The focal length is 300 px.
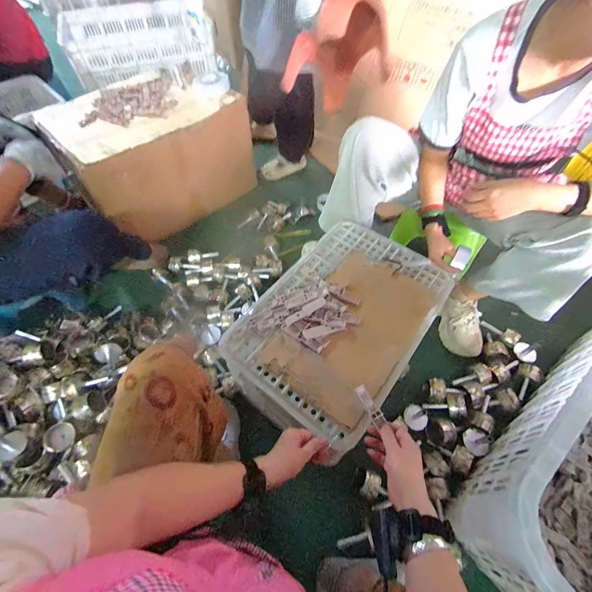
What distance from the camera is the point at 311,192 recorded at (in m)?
1.474

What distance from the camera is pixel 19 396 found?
2.481 feet

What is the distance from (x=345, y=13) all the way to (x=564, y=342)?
4.880 feet

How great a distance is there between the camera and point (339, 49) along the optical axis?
42.59 inches

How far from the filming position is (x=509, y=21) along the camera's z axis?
0.575 meters

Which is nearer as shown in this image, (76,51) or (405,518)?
(405,518)

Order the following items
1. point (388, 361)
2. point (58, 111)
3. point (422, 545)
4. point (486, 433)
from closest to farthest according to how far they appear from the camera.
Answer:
point (422, 545), point (388, 361), point (486, 433), point (58, 111)

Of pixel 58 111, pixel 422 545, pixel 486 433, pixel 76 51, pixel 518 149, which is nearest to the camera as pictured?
pixel 422 545

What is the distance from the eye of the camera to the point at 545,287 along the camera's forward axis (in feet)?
2.417

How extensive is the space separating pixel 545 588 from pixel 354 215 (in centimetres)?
82.2

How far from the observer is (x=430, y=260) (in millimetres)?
791

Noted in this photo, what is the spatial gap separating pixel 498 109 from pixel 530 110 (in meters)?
0.065

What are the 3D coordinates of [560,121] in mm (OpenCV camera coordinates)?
(562, -370, 636)

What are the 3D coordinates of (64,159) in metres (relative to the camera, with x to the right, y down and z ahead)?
(-0.745, -0.440, 0.963)

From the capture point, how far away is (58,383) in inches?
30.66

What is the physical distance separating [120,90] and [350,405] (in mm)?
1320

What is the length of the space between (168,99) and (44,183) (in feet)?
1.868

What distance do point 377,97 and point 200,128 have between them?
1.068 metres

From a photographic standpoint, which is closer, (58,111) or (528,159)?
(528,159)

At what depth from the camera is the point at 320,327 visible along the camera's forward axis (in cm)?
64.5

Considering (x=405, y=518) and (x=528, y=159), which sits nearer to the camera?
(x=405, y=518)

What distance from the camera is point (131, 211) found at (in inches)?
42.70

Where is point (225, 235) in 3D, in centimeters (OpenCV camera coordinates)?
(-29.6, -25.5, 125.7)
